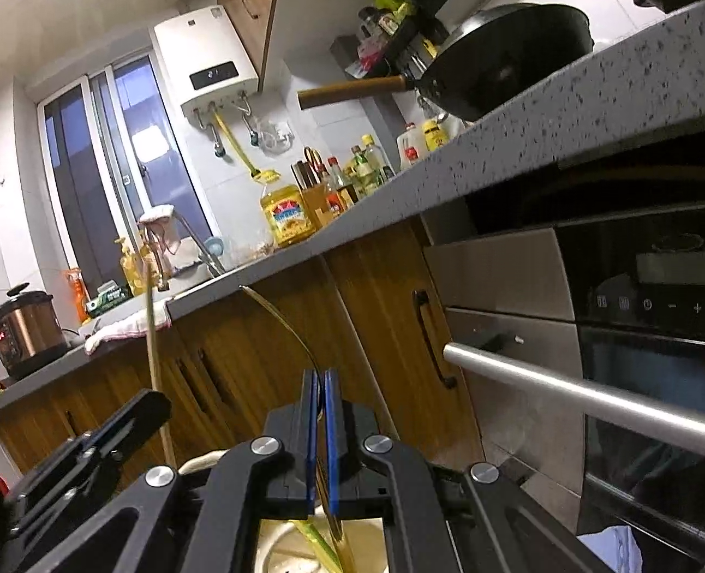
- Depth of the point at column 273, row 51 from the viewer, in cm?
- 100.7 cm.
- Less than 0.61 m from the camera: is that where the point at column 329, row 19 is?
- Nope.
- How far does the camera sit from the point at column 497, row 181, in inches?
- 7.9 in.
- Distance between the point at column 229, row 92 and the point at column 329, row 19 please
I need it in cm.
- 51.9 cm.
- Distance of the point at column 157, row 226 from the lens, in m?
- 0.978 m.
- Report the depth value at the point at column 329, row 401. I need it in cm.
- 10.0 cm.
